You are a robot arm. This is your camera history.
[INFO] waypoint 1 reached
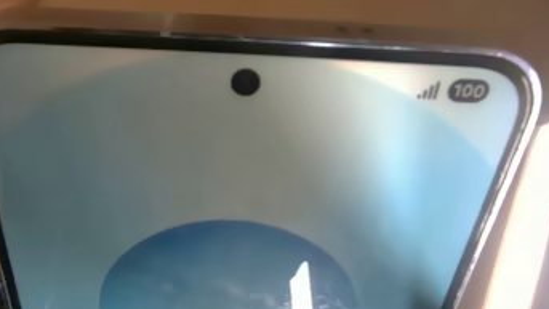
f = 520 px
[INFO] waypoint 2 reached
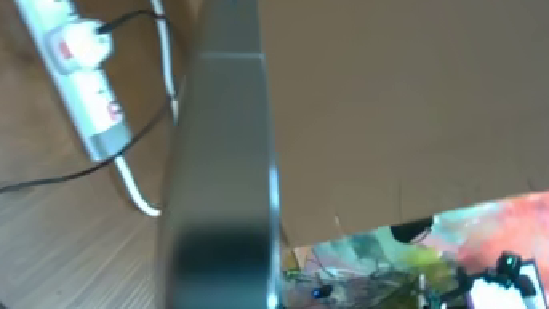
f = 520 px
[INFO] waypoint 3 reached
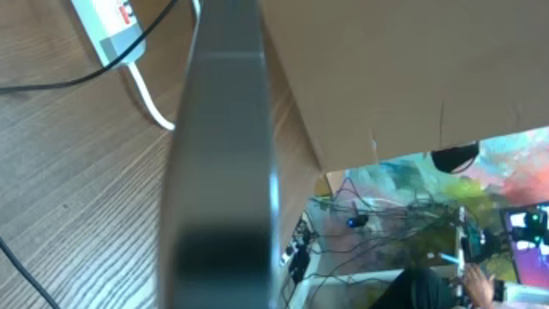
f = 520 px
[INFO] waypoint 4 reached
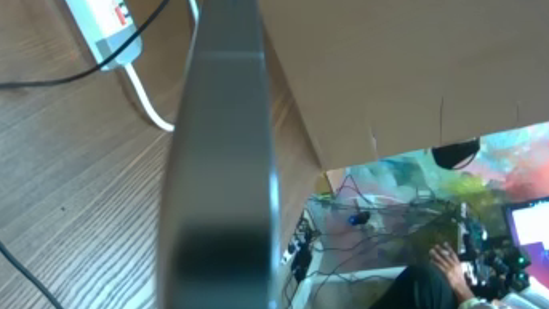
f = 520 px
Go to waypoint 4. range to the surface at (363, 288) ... 2.363 metres
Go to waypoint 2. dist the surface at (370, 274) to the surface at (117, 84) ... 2.126 metres
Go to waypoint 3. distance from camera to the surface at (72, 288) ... 0.431 metres
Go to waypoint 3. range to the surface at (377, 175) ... 2.524 metres
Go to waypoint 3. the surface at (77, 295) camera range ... 0.435 metres
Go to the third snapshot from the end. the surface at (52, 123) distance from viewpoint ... 0.516 metres
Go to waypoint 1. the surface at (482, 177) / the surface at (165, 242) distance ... 0.044 metres
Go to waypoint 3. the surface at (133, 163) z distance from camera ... 0.530 metres
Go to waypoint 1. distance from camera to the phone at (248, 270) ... 0.077 metres
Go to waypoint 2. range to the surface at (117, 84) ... 0.641 metres
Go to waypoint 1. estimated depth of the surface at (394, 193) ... 0.072 metres
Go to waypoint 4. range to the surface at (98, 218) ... 0.472 metres
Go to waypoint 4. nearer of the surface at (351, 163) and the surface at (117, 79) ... the surface at (117, 79)
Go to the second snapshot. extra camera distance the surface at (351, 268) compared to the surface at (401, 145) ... 1.647 metres
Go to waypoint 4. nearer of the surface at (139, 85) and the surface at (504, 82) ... the surface at (139, 85)
